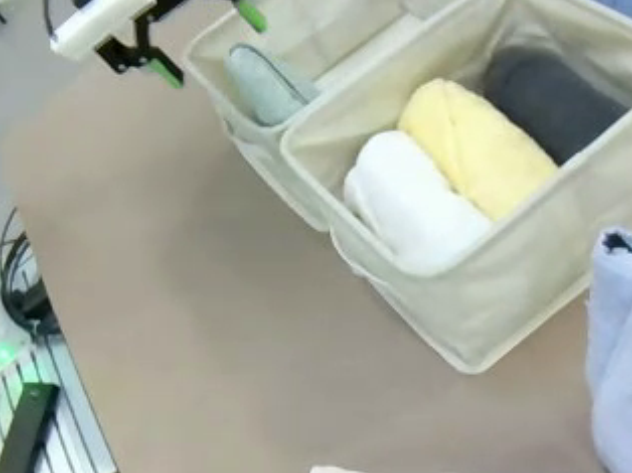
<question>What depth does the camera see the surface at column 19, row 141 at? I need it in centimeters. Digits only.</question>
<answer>108.1</answer>
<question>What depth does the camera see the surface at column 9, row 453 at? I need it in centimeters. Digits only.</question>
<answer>88.8</answer>
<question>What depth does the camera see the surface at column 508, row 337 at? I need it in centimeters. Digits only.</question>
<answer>55.5</answer>
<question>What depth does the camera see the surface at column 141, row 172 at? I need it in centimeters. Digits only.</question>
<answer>89.7</answer>
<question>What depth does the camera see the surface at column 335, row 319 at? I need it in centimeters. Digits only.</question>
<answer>65.3</answer>
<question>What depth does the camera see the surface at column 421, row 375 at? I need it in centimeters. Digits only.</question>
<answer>58.6</answer>
